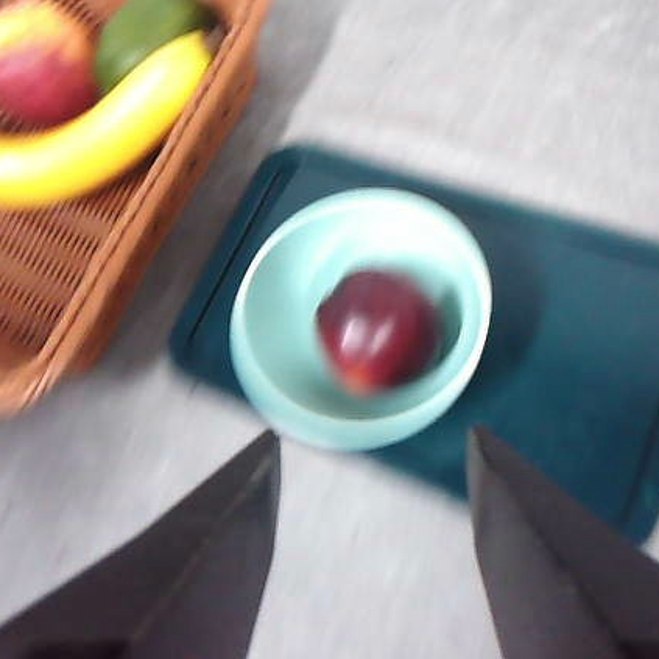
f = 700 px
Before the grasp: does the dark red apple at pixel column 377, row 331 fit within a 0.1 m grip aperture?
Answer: yes
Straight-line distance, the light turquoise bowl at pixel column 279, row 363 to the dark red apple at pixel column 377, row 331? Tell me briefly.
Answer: 0.055 m
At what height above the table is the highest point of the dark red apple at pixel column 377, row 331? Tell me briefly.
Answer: It reaches 0.059 m.
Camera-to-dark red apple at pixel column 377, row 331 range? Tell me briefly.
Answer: About 0.318 m from the camera.
